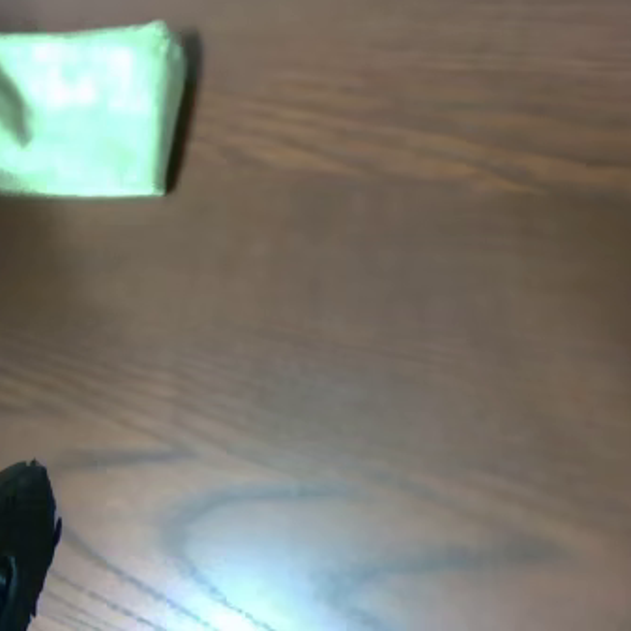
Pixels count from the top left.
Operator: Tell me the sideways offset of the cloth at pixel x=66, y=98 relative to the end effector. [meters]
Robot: 0.186 meters to the left
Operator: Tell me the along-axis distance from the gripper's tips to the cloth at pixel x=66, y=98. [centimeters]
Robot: ~34.7 centimeters
